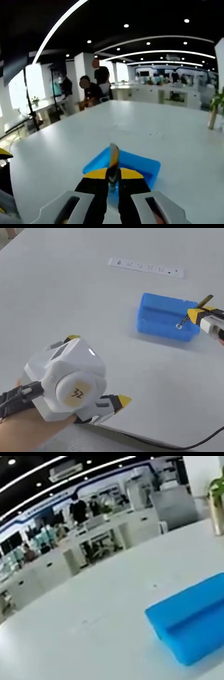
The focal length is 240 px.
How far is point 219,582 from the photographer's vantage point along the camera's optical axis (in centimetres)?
40.2

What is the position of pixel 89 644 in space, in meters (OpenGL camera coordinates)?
(-0.052, -0.154, -0.491)

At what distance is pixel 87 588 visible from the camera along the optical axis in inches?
33.42

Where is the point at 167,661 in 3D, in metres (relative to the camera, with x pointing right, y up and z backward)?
(0.079, -0.140, -0.331)

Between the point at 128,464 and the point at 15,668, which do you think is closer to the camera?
the point at 15,668

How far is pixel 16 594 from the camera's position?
2.60m

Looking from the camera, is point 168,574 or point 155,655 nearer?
point 155,655

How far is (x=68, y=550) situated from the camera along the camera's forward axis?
295.9cm

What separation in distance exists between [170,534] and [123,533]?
188.4cm

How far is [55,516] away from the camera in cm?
533.0

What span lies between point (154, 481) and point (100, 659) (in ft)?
17.68

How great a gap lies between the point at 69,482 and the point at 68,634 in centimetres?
530.9

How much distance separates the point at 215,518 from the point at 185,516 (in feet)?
5.68

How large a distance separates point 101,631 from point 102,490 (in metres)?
5.25

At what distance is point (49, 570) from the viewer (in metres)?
2.62

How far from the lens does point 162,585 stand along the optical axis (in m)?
0.59

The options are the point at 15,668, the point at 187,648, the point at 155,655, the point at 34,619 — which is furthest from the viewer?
the point at 34,619

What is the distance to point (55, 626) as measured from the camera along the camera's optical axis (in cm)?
68.5

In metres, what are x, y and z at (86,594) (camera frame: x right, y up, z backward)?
(-0.086, -0.083, -0.800)

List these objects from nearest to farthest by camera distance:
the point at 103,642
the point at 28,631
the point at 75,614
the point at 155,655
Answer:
the point at 155,655, the point at 103,642, the point at 75,614, the point at 28,631

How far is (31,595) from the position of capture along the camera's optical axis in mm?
2623

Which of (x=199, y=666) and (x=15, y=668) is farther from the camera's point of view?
(x=15, y=668)

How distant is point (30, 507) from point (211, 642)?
19.131 ft
